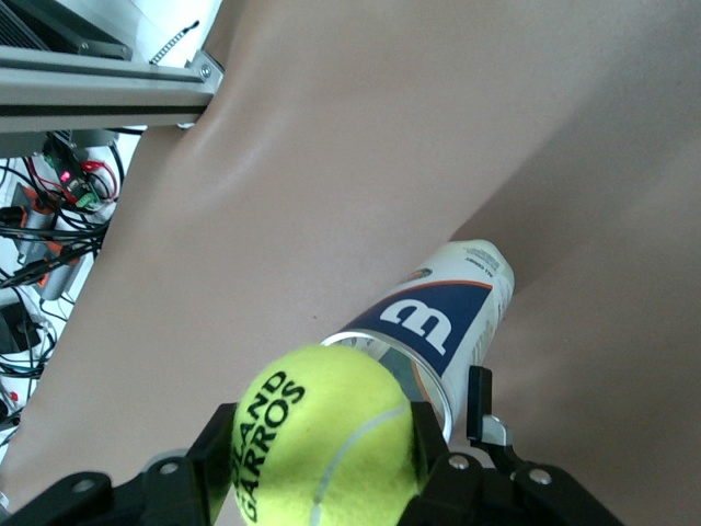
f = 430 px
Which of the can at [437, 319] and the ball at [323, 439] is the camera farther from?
The can.

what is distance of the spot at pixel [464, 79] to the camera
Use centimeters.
33 centimeters.

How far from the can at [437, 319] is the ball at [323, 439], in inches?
4 inches.

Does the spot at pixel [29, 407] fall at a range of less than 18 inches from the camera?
No.

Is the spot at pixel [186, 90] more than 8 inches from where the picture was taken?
Yes.

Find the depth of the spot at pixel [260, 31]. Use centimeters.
38 centimeters.

